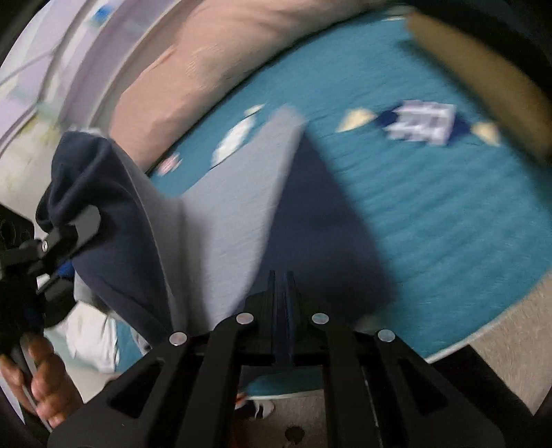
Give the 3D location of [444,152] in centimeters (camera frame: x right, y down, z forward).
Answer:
(14.8, -6.4, 13.6)

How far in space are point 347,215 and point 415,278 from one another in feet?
0.259

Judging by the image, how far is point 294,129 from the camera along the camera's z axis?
26.2 centimetres

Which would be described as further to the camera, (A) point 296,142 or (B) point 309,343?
(A) point 296,142

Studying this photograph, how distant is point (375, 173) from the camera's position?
17.9cm

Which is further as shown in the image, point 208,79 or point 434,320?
point 208,79

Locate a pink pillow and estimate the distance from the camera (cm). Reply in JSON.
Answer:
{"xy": [206, 69], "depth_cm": 37.0}

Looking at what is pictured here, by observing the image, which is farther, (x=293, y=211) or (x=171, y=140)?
(x=171, y=140)

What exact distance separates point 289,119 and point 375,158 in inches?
5.91

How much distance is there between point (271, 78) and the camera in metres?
0.375

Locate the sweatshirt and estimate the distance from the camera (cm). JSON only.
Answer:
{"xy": [220, 214], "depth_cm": 25.7}

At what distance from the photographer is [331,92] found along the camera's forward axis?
10.02 inches

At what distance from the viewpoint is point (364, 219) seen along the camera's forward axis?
0.553 feet

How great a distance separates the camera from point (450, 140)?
130 mm

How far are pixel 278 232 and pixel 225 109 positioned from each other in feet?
1.255

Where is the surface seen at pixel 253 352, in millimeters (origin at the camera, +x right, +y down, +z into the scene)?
(-8, 44, 65)

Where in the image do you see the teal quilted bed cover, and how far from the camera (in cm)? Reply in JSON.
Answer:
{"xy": [431, 214], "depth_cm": 13.7}

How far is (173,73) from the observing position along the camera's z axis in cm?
38.3

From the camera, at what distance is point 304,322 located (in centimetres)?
7.9

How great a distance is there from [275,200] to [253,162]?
7.9cm
